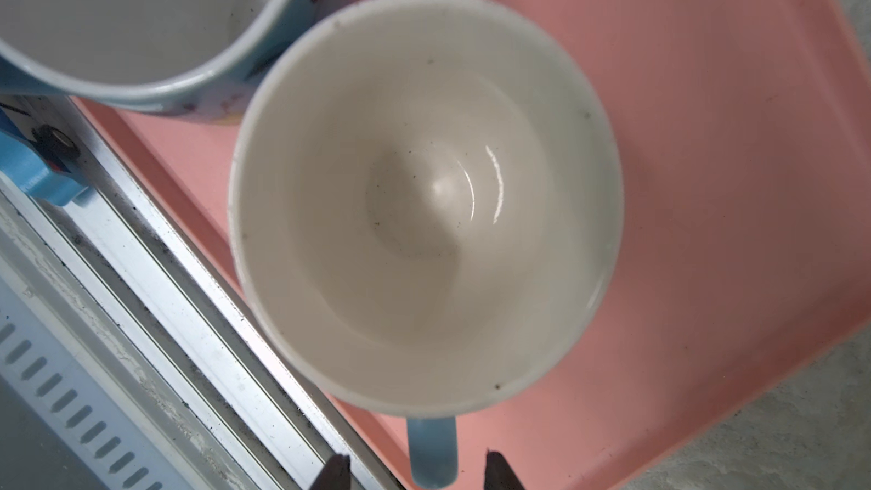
To keep the light blue mug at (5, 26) from colliding with the cream-lined blue-handled cup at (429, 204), which sideways direction in the image should it not be moved, right or left? right
Advising a photographer using on-camera flash on two matching objects: which risks being underexposed, the cream-lined blue-handled cup or the light blue mug? the cream-lined blue-handled cup
If y coordinates were measured upward from the bottom edge of the photo, which of the light blue mug or the cream-lined blue-handled cup would have the larger y? the light blue mug
With equal real widths, which would appear wider in the image: the cream-lined blue-handled cup or the light blue mug? the light blue mug
Sliding the light blue mug straight sideways out of the frame, which way is the shorter trip, right or left? left
